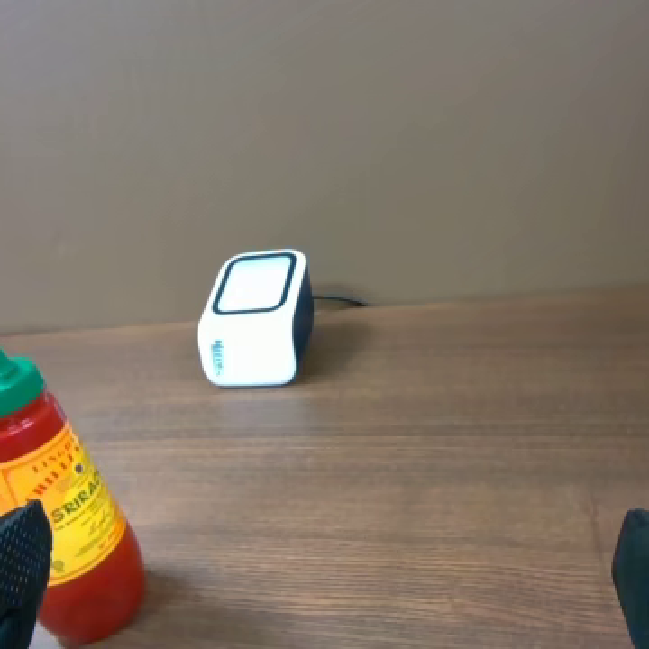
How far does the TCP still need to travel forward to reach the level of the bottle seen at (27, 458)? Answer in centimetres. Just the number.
14.1

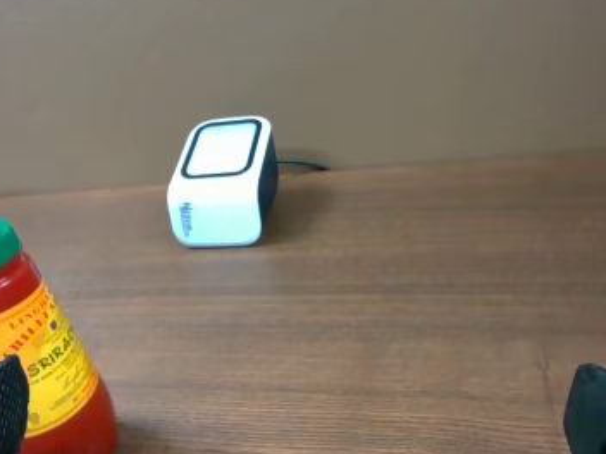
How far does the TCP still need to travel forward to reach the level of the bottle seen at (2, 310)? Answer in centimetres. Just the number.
14.1

